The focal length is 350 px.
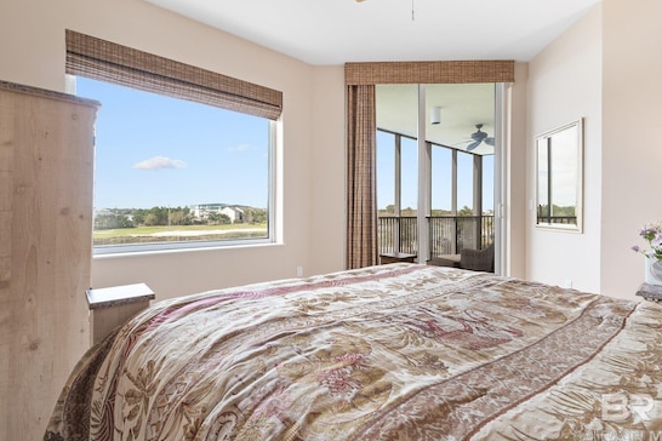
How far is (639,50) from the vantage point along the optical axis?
103 inches

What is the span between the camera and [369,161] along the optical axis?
3997mm

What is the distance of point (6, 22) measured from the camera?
225 centimetres

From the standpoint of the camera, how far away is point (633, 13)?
265 cm

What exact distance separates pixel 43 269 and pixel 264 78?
279cm

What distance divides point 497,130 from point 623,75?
4.42 ft

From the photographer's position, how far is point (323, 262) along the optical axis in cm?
405

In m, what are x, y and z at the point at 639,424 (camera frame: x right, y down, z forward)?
(0.48, 0.32, 0.54)

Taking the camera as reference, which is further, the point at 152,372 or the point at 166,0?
the point at 166,0

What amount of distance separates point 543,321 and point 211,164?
10.2 ft

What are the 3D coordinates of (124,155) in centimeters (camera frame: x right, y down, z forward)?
(-170, -54, 291)

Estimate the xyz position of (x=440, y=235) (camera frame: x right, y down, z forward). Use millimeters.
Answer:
(1313, 180, 4188)

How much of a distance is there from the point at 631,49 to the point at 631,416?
10.6ft

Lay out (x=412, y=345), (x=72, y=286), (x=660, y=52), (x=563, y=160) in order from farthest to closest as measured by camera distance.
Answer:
(x=563, y=160), (x=660, y=52), (x=72, y=286), (x=412, y=345)

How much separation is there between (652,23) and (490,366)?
325 centimetres

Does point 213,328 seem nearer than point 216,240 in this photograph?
Yes

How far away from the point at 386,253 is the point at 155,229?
96.0 inches

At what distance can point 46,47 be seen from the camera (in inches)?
94.2

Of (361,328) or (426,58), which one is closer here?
(361,328)

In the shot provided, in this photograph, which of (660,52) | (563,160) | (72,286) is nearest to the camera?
(72,286)

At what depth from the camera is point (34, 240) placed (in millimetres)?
1479

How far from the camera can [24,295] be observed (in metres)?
1.45

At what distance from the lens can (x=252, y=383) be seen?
2.42ft
